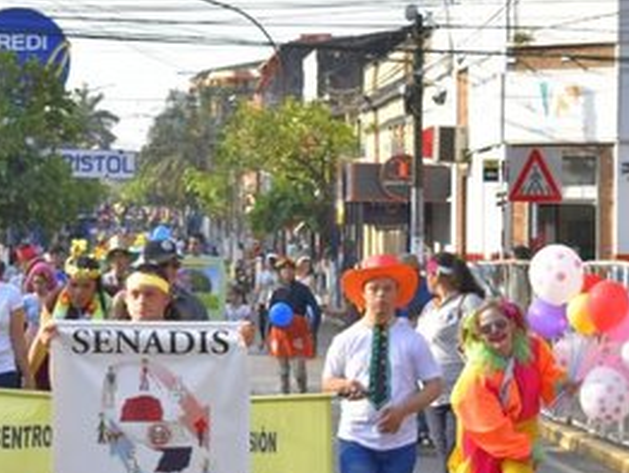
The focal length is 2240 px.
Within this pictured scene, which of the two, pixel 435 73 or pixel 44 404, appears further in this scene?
pixel 435 73

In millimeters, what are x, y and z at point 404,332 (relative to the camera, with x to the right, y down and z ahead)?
(435, 466, 10904)

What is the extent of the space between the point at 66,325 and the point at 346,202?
48.3m

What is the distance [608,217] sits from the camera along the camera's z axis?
1906 inches

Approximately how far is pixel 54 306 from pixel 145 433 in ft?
18.8

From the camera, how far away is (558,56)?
49318 mm

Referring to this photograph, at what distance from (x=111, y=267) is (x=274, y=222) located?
164 ft

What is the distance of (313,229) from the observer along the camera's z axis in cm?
7117

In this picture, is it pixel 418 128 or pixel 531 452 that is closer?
pixel 531 452

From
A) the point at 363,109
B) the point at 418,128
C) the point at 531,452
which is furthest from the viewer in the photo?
the point at 363,109

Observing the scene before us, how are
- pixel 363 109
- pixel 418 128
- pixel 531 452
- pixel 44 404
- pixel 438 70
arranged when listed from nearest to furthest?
pixel 44 404 → pixel 531 452 → pixel 418 128 → pixel 438 70 → pixel 363 109

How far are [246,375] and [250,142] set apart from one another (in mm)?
60026

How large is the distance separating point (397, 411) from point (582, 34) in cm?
3917

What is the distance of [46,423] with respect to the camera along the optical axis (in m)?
9.50

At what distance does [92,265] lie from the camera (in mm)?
14802

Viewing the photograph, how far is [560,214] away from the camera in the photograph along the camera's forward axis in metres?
49.4

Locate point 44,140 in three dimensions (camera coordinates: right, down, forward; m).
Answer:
(-5.70, -2.03, 47.12)

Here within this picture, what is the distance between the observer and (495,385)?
38.1 ft

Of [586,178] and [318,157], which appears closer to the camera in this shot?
[586,178]

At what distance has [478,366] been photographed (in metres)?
11.7

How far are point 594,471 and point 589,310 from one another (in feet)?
13.6

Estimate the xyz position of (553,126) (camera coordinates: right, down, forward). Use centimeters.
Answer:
(521, -241, 4953)

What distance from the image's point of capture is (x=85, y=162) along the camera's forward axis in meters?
48.4
